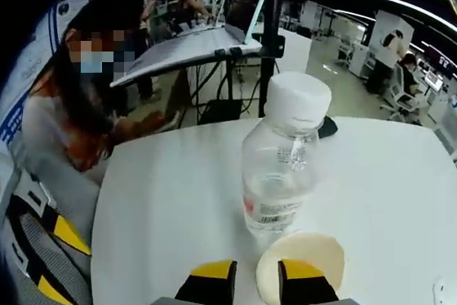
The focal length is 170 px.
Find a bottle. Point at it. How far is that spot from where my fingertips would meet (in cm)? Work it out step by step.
Where the fingertips would meet: at (267, 249), depth: about 12.8 cm
Bottle: at (281, 145), depth: about 9.2 cm
Ahead = object depth - fingertip depth = 9.2 - 12.8 = -3.6 cm
Right of the fingertips: about 0.4 cm
Down from the fingertips: about -7.3 cm
Total distance = sqrt(ahead^2 + right^2 + down^2) = sqrt((-3.6)^2 + 0.4^2 + (-7.3)^2) = 8.1 cm
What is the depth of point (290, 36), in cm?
113.9
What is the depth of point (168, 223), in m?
0.207
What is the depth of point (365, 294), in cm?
15.7
